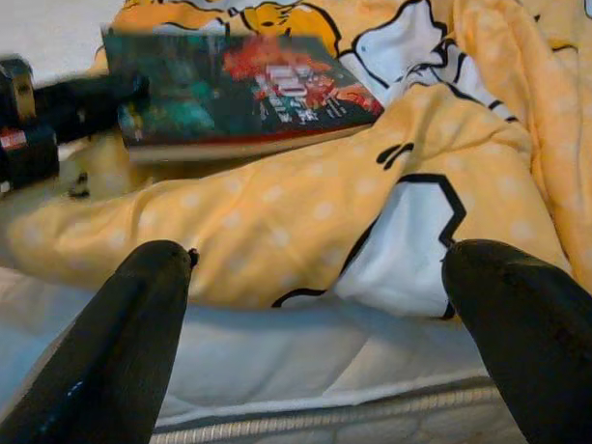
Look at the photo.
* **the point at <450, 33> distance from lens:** 32.6 centimetres
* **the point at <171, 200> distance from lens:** 22.2 centimetres
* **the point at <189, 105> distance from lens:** 26.9 centimetres
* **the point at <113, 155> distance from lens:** 25.6 centimetres
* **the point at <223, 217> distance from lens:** 20.9 centimetres
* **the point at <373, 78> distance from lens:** 33.3 centimetres
